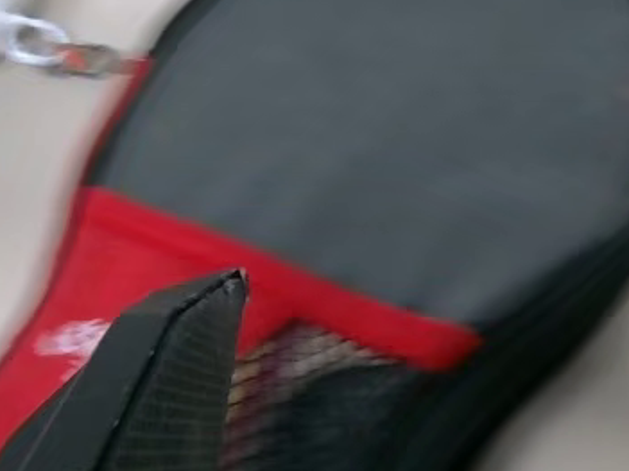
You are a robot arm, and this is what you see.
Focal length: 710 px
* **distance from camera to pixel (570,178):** 7.3 inches.
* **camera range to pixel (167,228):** 8.5 inches.
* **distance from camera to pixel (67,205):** 9.3 inches.
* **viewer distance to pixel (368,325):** 7.1 inches.
